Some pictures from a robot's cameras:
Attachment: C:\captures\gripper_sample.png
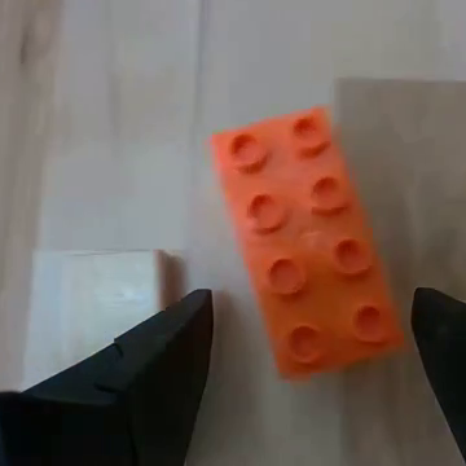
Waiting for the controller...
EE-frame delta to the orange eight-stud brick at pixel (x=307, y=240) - Left 0.002 metres, then up 0.020 metres, then back 0.000 metres.
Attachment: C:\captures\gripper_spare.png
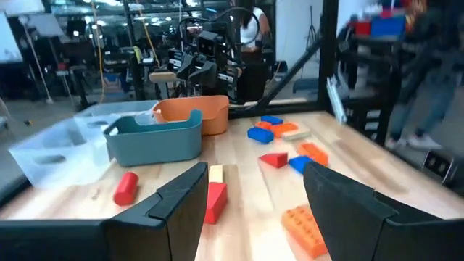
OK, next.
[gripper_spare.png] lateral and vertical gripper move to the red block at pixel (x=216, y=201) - Left 0.037 metres, then down 0.152 metres.
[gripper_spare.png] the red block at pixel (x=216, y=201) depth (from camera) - 0.337 metres.
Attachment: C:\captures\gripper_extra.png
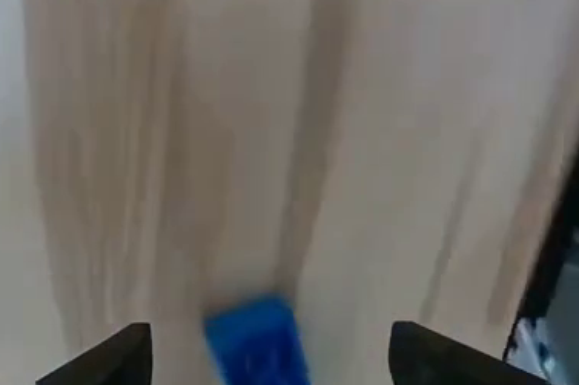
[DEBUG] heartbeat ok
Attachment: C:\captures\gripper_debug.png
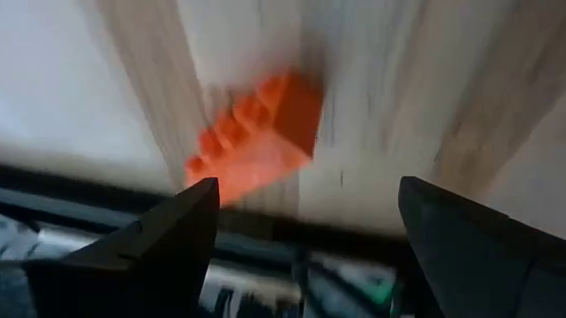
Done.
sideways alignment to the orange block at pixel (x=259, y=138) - Left 0.017 metres.
